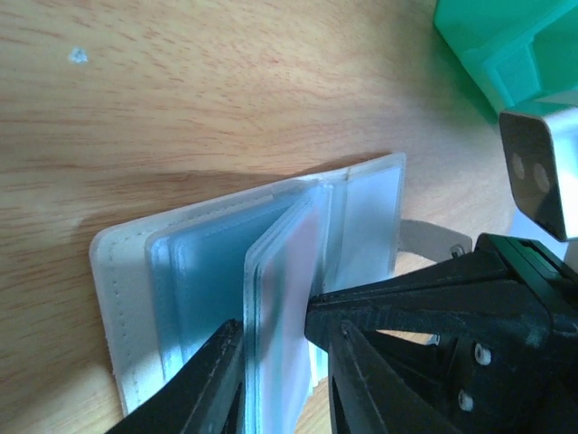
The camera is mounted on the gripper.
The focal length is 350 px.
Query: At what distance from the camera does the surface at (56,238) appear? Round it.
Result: 7 centimetres
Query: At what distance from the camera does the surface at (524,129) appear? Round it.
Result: 12 centimetres
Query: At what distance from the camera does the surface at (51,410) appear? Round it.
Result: 8 centimetres
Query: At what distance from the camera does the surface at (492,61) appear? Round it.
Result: 16 centimetres
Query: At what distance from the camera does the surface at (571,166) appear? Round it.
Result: 10 centimetres
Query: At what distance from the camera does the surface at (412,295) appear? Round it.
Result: 13 centimetres
